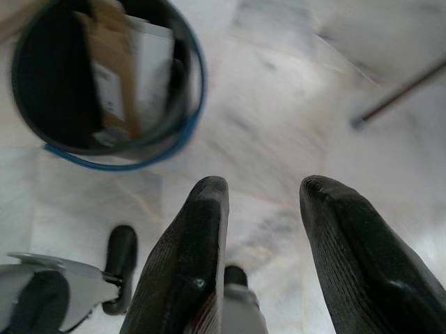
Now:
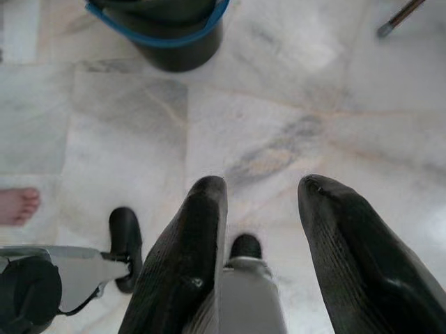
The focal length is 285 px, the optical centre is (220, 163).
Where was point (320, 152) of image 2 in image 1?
[298, 249]
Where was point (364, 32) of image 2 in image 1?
[339, 121]
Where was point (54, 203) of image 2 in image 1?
hidden
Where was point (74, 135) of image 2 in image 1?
[39, 230]
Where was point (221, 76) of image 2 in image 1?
[197, 167]
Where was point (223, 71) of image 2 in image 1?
[198, 161]
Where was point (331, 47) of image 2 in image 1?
[307, 137]
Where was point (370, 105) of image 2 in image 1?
hidden
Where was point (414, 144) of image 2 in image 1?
hidden
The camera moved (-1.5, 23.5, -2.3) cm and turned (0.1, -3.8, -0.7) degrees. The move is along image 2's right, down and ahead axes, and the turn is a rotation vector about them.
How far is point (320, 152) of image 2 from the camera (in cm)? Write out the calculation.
In image 1: (298, 249)
Lens distortion: small
Without the rotation = (298, 249) rotated by (-0.1, 3.8, 0.7) degrees = (318, 252)
Parallax in y = 252 - 152 = 100 px
Pixels from centre = 252 - 163 = 89 px
Depth = (focal length · move down - pixels from centre · move ahead) / parallax = (285 · 23.5 - 89 · (-2.3)) / 100 = (6697.5 - (-204.7)) / 100 = 6902.2 / 100 = 69.0 cm
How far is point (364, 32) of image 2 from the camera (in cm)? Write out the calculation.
In image 1: (339, 121)
Lens distortion: small
Without the rotation = (339, 121) rotated by (-0.1, 3.8, 0.7) degrees = (362, 122)
Parallax in y = 122 - 32 = 90 px
Pixels from centre = 122 - 163 = -41 px
Depth = (focal length · move down - pixels from centre · move ahead) / parallax = (285 · 23.5 - (-41) · (-2.3)) / 90 = (6697.5 - 94.3) / 90 = 6603.2 / 90 = 73.4 cm
